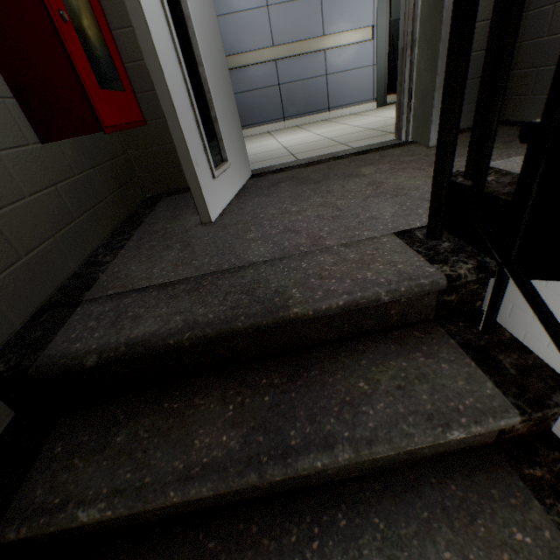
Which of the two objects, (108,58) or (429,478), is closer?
(429,478)

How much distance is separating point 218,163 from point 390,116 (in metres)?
3.18

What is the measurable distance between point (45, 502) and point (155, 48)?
1463 mm

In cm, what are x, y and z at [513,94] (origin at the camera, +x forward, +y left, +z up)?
(219, -182, 145)

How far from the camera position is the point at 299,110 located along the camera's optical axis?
4.93 metres

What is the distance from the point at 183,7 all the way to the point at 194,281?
1.36 metres

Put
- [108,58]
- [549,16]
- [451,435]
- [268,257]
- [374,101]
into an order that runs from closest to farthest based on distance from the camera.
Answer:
[451,435]
[268,257]
[108,58]
[549,16]
[374,101]

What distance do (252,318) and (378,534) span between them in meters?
0.57

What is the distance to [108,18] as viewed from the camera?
172 cm

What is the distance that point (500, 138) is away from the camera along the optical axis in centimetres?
187

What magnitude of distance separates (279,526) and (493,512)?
48 centimetres

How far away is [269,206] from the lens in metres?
1.55

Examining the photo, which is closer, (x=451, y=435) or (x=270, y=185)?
(x=451, y=435)

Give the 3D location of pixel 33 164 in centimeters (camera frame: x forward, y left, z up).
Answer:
(116, 102, 48)

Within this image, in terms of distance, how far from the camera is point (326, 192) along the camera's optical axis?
158 cm

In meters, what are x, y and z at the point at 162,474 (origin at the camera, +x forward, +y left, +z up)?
(0.64, 0.27, -0.45)

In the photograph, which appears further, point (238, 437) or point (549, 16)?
point (549, 16)

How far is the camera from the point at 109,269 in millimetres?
1224

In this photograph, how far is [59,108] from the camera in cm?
118

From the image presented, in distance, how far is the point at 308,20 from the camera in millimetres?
4312

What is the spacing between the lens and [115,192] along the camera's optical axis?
1.79 metres

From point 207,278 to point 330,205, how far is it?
2.44ft

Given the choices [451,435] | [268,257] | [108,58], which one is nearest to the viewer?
[451,435]
